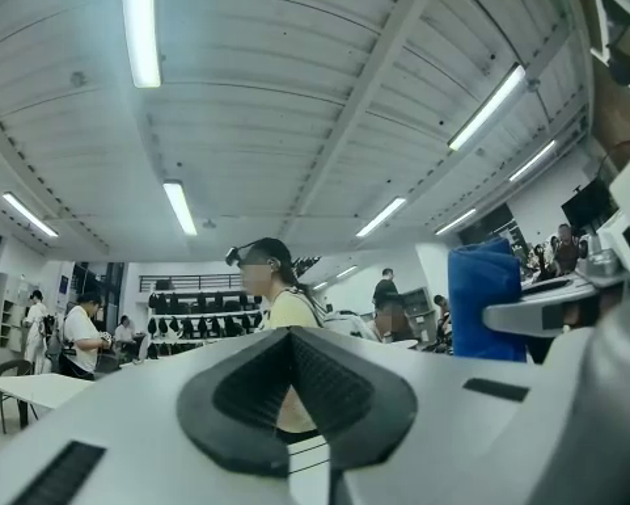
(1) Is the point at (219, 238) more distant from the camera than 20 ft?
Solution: no
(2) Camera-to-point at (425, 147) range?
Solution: 7.6 ft
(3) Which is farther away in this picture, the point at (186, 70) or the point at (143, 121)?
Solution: the point at (143, 121)
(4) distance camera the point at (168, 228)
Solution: 8.9 ft
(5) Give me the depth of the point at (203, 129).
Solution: 4.7 ft
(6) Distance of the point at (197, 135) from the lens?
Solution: 4.8 ft
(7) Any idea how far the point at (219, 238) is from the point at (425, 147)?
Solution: 12.1 ft
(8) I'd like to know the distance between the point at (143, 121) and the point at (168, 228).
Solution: 6.8 ft
